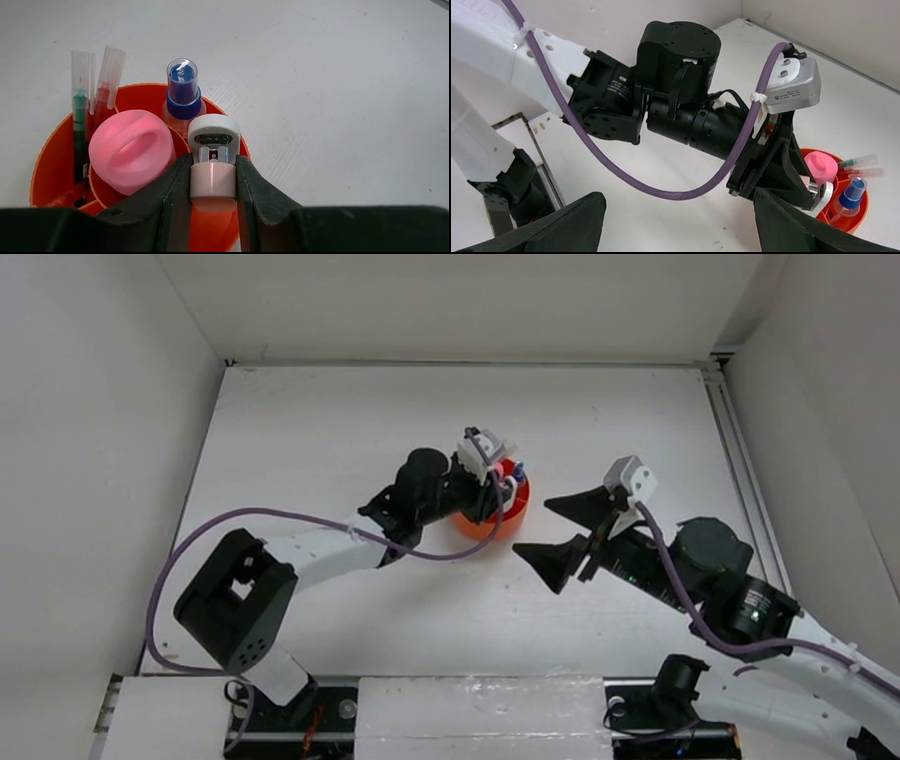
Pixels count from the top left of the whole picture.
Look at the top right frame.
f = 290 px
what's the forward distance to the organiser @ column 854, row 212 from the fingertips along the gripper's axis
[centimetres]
9.5
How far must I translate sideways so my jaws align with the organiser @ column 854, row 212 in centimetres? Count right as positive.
20.9
